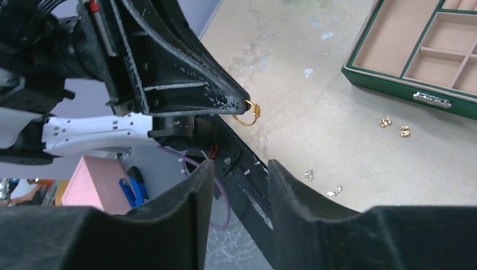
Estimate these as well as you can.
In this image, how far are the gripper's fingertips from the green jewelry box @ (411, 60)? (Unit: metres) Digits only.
0.266

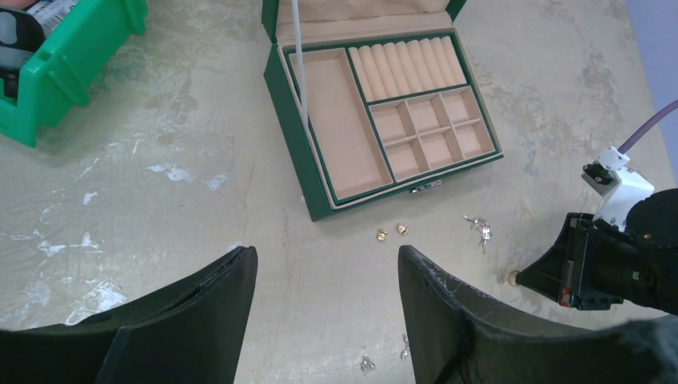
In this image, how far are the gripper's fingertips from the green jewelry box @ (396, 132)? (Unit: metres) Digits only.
0.251

